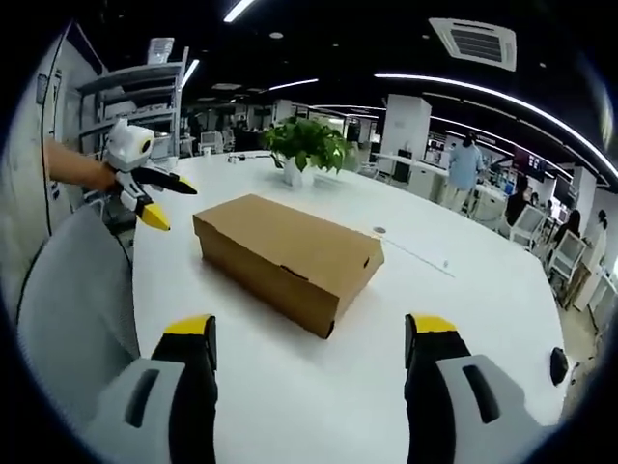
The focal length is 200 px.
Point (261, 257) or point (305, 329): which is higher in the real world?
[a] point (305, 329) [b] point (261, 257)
[b]

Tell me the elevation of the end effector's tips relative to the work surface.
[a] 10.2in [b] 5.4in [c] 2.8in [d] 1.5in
[b]

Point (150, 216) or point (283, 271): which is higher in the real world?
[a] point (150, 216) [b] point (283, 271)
[a]

